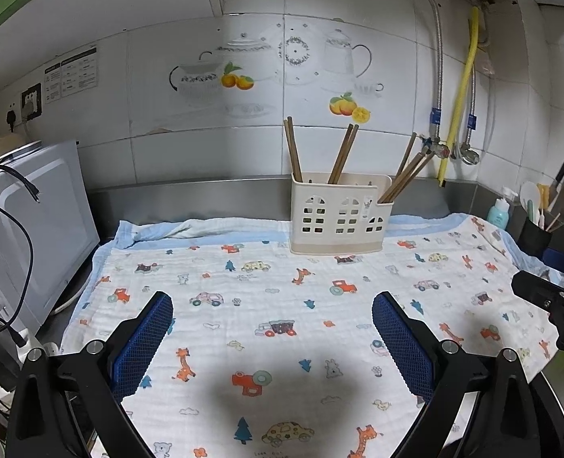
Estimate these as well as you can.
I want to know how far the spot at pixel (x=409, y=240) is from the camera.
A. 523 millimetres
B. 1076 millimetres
A
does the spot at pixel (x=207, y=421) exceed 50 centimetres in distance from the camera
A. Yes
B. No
B
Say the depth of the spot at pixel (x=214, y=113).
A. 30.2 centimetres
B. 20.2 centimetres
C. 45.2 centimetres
C
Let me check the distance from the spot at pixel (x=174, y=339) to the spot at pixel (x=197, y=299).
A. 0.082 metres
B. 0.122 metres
A
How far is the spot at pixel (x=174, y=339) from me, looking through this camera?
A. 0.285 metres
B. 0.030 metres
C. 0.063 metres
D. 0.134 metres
A
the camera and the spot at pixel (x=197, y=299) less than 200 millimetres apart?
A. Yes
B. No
B
